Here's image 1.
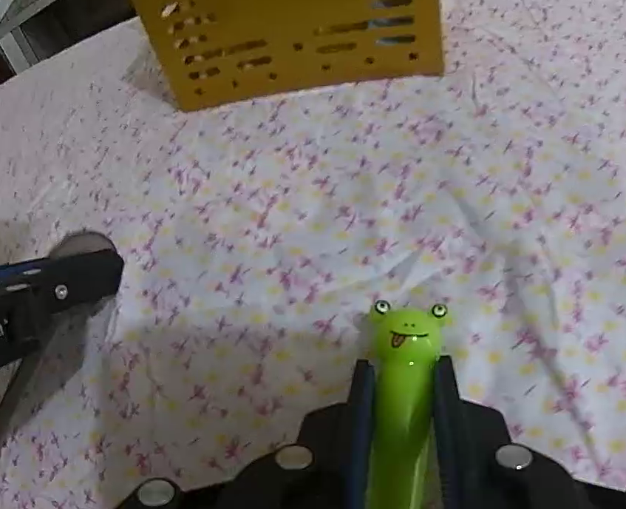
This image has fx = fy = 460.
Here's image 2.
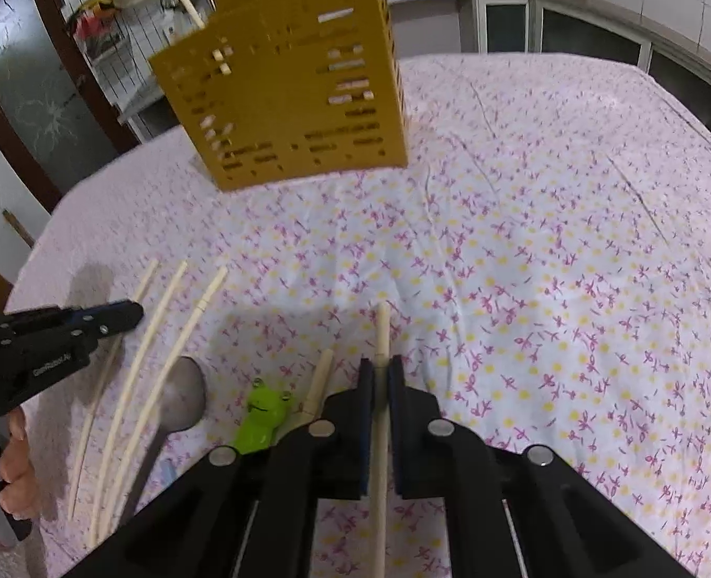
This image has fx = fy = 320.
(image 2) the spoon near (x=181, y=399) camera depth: 6 inches
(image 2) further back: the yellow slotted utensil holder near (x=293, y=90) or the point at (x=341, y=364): the yellow slotted utensil holder near (x=293, y=90)
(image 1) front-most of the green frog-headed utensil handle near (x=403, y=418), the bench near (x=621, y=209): the green frog-headed utensil handle
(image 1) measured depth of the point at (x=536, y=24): 9 inches
